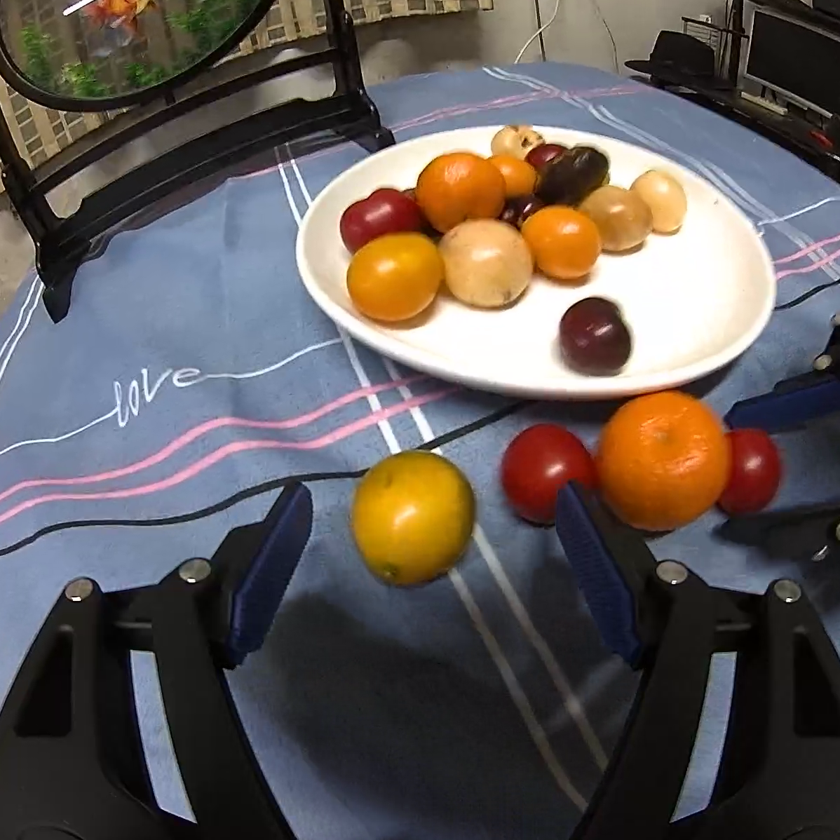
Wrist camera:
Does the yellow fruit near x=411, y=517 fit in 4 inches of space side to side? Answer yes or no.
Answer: yes
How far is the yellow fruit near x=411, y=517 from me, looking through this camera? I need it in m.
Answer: ~0.110 metres
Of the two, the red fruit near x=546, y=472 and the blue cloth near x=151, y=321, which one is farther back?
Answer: the blue cloth
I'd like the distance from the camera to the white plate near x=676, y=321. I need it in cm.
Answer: ~18.0 centimetres
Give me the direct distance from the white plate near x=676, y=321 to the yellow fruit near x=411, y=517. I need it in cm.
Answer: ~15.4 centimetres
